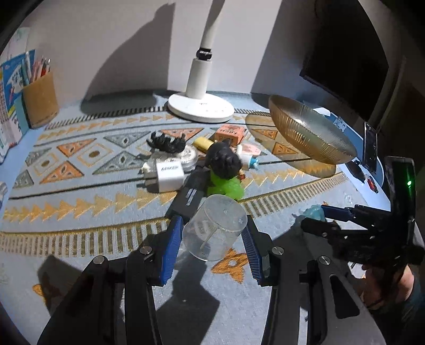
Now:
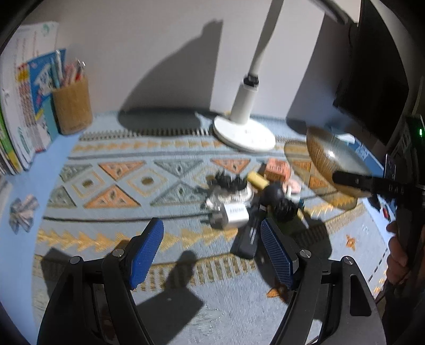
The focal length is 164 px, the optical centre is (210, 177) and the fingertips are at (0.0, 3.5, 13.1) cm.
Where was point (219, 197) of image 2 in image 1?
[157, 160]
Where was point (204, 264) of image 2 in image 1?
[134, 229]
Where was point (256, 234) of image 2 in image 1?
[196, 195]
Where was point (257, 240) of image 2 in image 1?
[197, 202]
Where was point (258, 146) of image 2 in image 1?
[214, 115]
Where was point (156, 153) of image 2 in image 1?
[107, 130]
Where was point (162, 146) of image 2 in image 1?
[115, 124]
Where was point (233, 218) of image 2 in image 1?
[165, 176]
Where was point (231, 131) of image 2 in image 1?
[184, 104]
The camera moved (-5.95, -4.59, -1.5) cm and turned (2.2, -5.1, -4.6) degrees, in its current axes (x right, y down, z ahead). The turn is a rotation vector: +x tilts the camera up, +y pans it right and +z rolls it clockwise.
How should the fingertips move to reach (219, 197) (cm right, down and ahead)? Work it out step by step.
Same point in image 1: (157, 160)
Lens distortion: small
Without the rotation = (157, 160) rotated by (-2.2, 5.1, 4.6) degrees = (174, 163)
Disparity in x = 174 − 219 = -45 px
Pixels from centre = 174 − 210 = -36 px
Depth = (focal length × move right − pixels from centre × move ahead) / disparity = (164 × (-5.95) − (-36) × (-1.5)) / (-45) = (-975.8 − 54) / (-45) = -1029.8 / (-45) = 22.9 cm
Right of the camera = (x − centre x) × depth / focal length = (219 − 210) × 22.9 / 164 = 1.3 cm
Down from the camera = (y − centre y) × depth / focal length = (197 − 177) × 22.9 / 164 = 2.8 cm
Offset = (right, down, depth) − fingertips = (1.3, 2.8, 22.9) − (0.0, 3.5, 13.1) = (1.3, -0.7, 9.8) cm
Would closing now pinch that exact spot? no
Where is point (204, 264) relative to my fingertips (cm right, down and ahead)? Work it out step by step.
Same point in image 1: (134, 229)
Lens distortion: too large to triangulate
Estimated depth ≈ 16.3 cm
Right of the camera ≈ -0.7 cm
Down from the camera ≈ 9.7 cm
Offset = (right, down, depth) − fingertips = (-0.7, 9.7, 16.3) − (0.0, 3.5, 13.1) = (-0.7, 6.2, 3.2) cm
Would closing now pinch that exact spot? no
